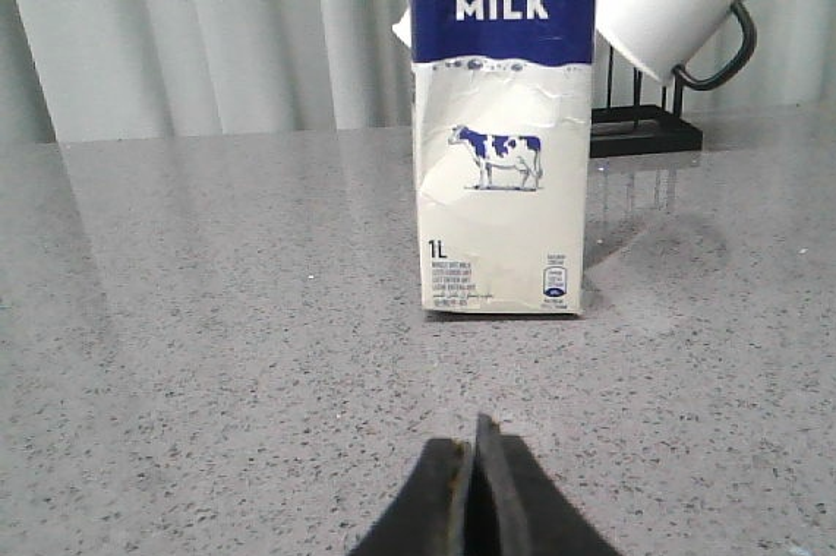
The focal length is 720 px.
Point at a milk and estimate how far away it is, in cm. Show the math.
Pixel: (502, 66)
Edge pixels: (415, 156), (587, 156)
Size in pixels = 587 - 415 = 172 px
Real size ~ 7.2 cm
Distance from the camera = focal length * real size / size in pixels = 720 * 7.2 / 172 = 30.1 cm
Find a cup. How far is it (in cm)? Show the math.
Pixel: (659, 35)
Edge pixels: (611, 45), (754, 45)
Size in pixels = 754 - 611 = 143 px
Real size ~ 10.5 cm
Distance from the camera = focal length * real size / size in pixels = 720 * 10.5 / 143 = 52.9 cm
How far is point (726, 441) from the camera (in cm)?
24.5
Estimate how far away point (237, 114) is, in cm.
74.5
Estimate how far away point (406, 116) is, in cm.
76.0
